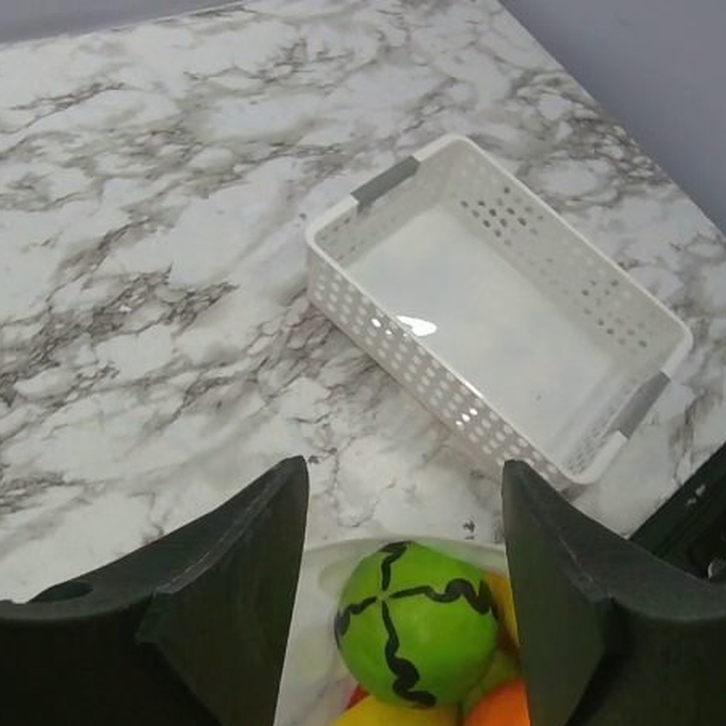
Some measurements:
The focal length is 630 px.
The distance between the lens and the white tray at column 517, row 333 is 60.7 centimetres.
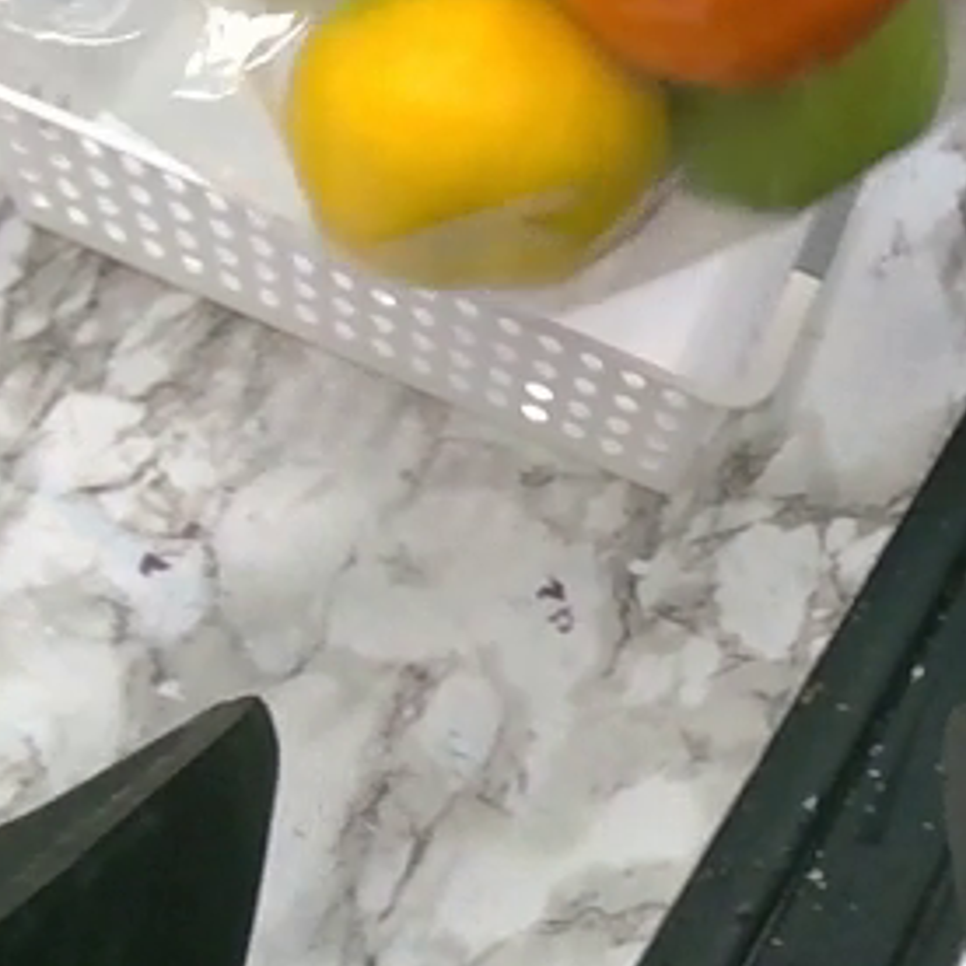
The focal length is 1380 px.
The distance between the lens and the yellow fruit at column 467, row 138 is 24.6 centimetres.
